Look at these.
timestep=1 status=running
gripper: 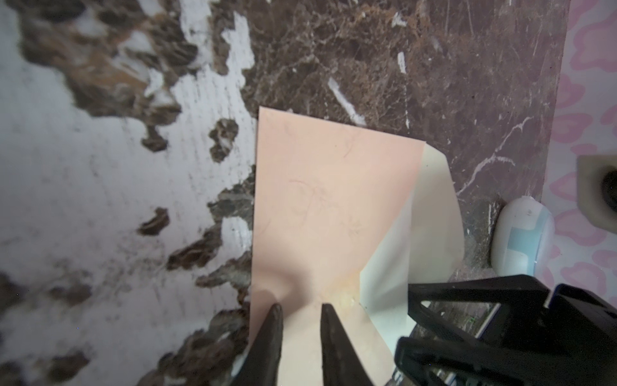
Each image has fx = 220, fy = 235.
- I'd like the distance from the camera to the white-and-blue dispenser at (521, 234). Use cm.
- 24.4 centimetres
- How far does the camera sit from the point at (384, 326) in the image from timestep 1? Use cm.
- 14.5 centimetres
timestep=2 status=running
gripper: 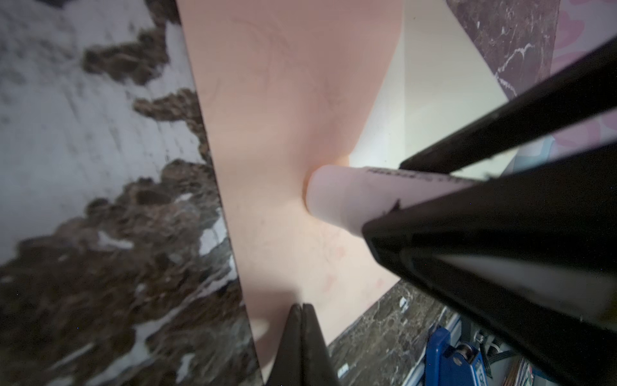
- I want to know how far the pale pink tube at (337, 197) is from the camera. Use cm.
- 7.8 centimetres
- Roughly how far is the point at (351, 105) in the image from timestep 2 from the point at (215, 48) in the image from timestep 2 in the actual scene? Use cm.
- 6.1 centimetres
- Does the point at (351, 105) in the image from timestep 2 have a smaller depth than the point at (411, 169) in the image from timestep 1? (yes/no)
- yes
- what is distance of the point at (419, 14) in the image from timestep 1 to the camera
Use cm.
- 12.9 centimetres
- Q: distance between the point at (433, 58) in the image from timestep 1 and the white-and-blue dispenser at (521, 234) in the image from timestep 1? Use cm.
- 23.0 centimetres
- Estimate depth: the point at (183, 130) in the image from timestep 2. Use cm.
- 6.3 centimetres
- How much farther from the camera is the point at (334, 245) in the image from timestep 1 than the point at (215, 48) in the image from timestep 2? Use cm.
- 4.6 centimetres
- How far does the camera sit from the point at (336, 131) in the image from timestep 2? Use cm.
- 9.7 centimetres
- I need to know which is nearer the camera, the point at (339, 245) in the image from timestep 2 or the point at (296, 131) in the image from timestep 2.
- the point at (296, 131) in the image from timestep 2
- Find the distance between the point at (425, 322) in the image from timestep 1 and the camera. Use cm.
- 14.8 centimetres
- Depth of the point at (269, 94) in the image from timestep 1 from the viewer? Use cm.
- 8.3 centimetres
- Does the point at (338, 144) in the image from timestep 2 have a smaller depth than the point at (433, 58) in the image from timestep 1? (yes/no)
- yes
